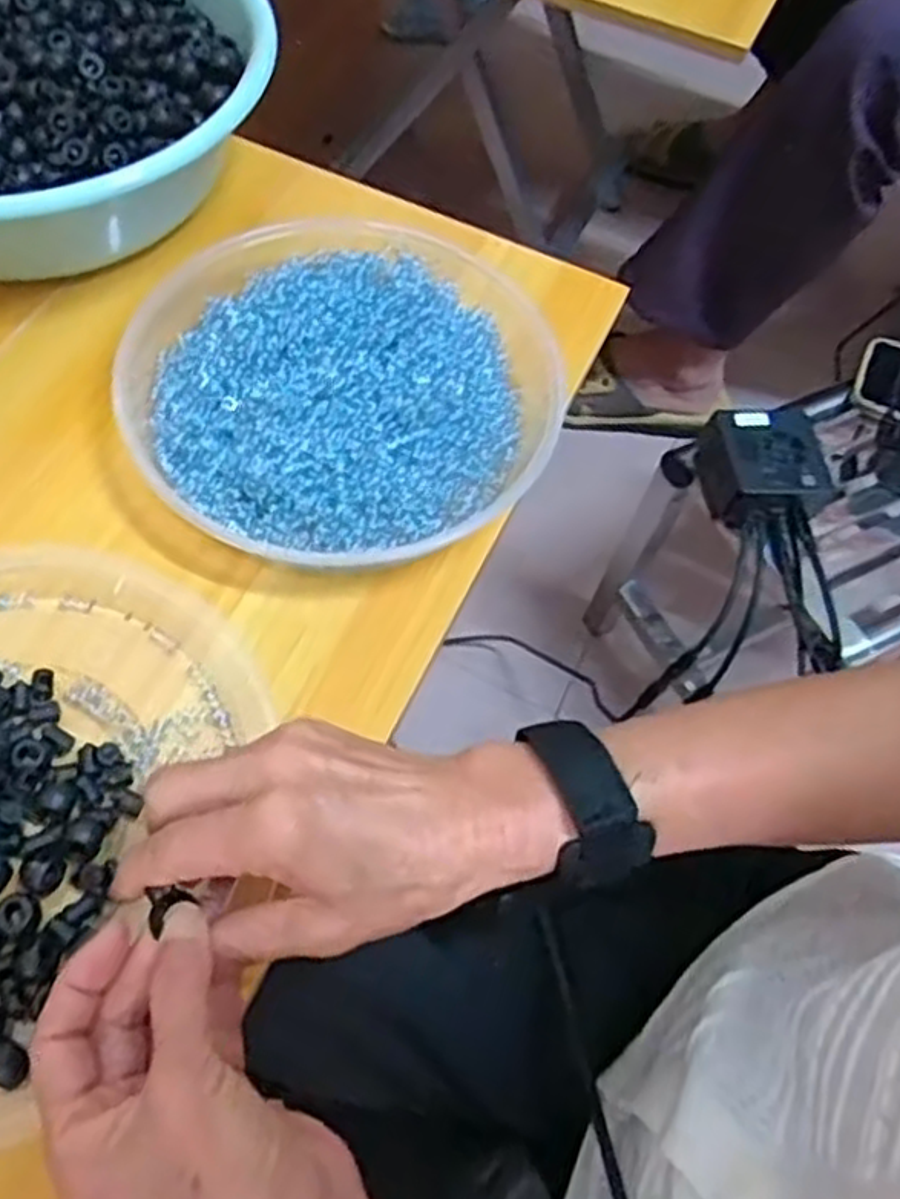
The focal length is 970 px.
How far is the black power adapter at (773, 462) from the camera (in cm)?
74.0
